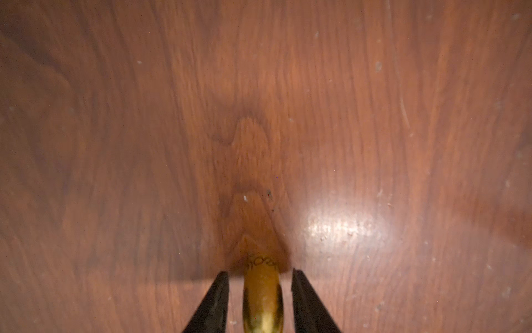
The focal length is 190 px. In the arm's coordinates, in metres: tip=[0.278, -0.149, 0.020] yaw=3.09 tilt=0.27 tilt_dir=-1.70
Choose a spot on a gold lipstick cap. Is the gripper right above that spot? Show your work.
Gold lipstick cap: pixel (262, 290)
Where the gripper would land: (262, 277)
Error right in the picture ≈ 0.000 m
Error up in the picture ≈ 0.004 m
Picture right, in the arm's axes = (cos(yaw), sin(yaw)) = (cos(3.09), sin(3.09)) = (-0.999, 0.052)
Picture up, in the arm's axes = (-sin(yaw), cos(yaw)) = (-0.052, -0.999)
Move = error right · picture right + error up · picture up = 0.000 · (-0.999, 0.052) + 0.004 · (-0.052, -0.999) = (0.000, -0.004) m
New position = tip + move = (0.278, -0.149) + (0.000, -0.004) = (0.278, -0.153) m
Length of the move = √(0.000² + (-0.004)²) = 0.004 m
Lined up (within 0.02 m)? 0.004 < 0.02, so yes
